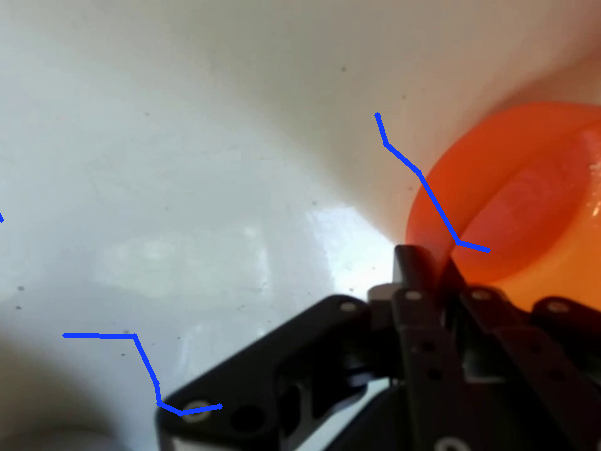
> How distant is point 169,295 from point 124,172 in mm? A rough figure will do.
Roughly 59 millimeters.
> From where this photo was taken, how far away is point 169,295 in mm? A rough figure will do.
Roughly 199 millimeters.
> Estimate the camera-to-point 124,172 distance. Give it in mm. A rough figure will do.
Roughly 165 millimeters.
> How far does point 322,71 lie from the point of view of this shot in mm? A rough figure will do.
Roughly 158 millimeters.
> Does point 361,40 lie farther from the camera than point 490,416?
Yes.
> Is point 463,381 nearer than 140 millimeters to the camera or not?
Yes.
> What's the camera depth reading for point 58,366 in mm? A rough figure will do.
Roughly 210 millimeters.
